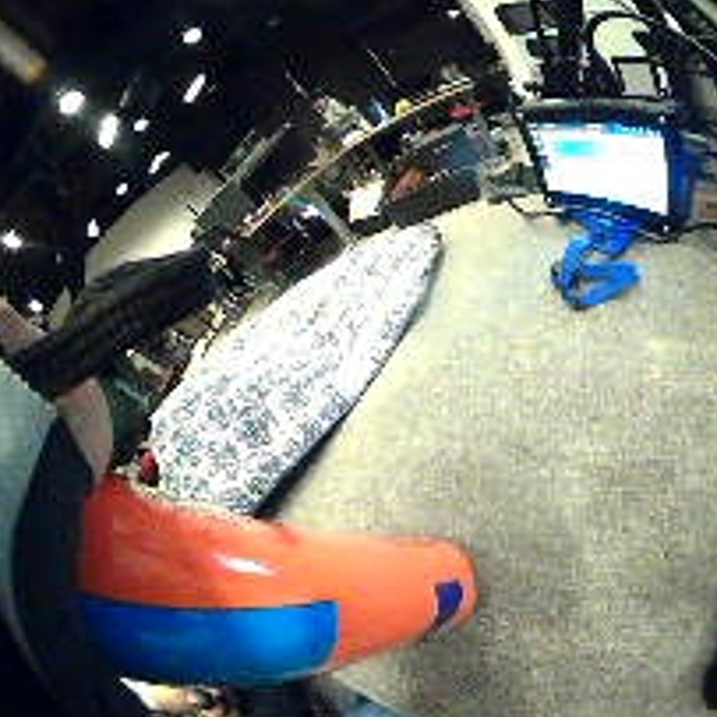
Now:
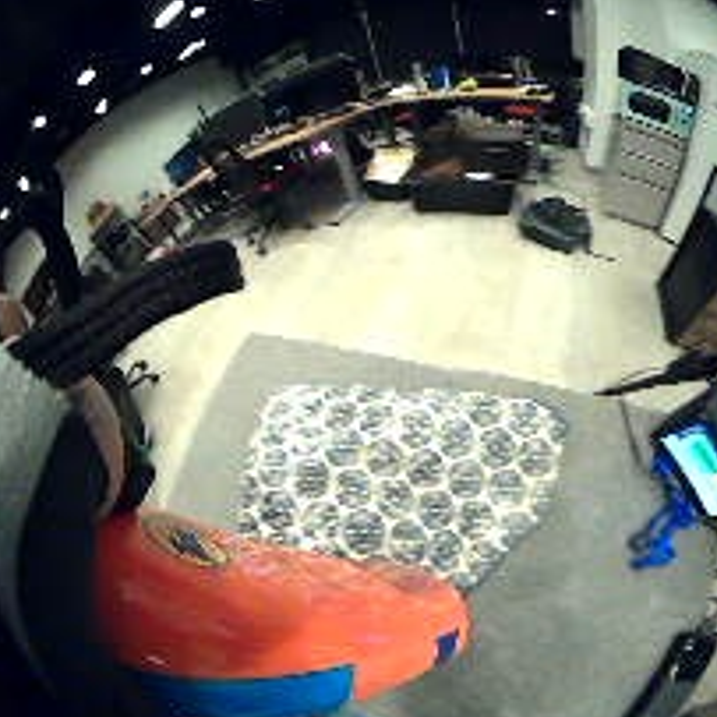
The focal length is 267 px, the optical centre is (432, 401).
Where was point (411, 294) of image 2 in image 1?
hidden
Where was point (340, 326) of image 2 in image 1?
hidden
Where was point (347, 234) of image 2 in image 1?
[351, 271]
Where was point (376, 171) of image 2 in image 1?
[357, 211]
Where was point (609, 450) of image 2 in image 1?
[500, 233]
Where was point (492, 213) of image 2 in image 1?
[463, 202]
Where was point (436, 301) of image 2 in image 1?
hidden
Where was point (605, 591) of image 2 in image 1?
[539, 350]
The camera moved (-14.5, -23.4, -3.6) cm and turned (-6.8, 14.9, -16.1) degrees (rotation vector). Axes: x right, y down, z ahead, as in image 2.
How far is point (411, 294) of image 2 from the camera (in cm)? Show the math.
Same point in image 1: hidden, so can't triangulate
Depth ~ 114.0 cm
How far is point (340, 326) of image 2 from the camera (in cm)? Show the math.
Same point in image 1: hidden, so can't triangulate
Depth ~ 113.5 cm
